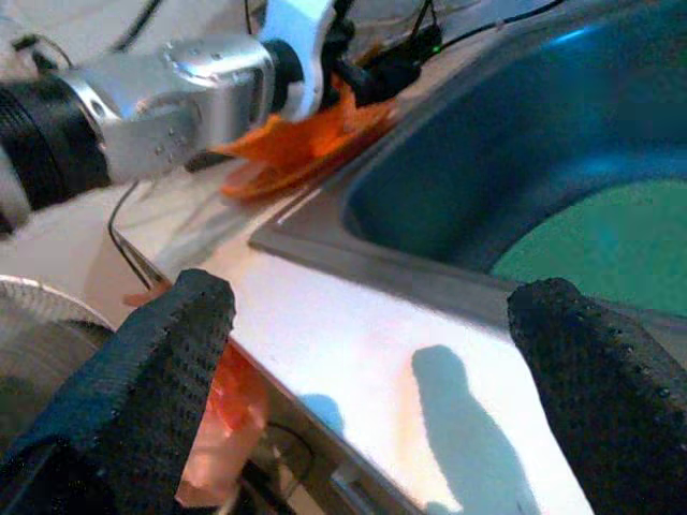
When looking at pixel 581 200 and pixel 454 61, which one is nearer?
pixel 581 200

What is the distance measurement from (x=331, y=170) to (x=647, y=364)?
373mm

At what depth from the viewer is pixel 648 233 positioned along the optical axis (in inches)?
14.37

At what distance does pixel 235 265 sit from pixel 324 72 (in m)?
0.168

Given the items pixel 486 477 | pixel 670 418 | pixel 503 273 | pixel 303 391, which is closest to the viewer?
pixel 670 418

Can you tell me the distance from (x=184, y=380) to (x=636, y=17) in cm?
47.9

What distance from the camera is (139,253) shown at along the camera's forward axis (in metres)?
0.593

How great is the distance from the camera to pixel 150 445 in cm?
6.6

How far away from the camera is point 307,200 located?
38.7cm

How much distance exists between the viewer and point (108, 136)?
225 millimetres

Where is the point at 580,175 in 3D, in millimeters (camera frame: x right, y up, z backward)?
(261, 83, -467)

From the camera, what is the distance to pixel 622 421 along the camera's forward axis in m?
0.067

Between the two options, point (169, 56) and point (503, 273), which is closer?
point (169, 56)

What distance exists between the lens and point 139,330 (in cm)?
7.4

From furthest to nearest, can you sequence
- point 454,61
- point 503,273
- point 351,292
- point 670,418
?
point 454,61, point 503,273, point 351,292, point 670,418

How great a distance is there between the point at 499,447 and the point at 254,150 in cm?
38.8

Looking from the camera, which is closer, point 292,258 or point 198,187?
point 292,258

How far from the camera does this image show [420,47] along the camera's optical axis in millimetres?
628

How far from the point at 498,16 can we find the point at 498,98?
17.5cm

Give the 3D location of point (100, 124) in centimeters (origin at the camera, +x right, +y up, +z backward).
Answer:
(-12.4, 6.5, -22.0)

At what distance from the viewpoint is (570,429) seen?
8.0 centimetres

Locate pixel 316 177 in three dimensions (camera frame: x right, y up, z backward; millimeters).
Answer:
(-25, 73, -424)

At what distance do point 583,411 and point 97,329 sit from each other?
2.246ft
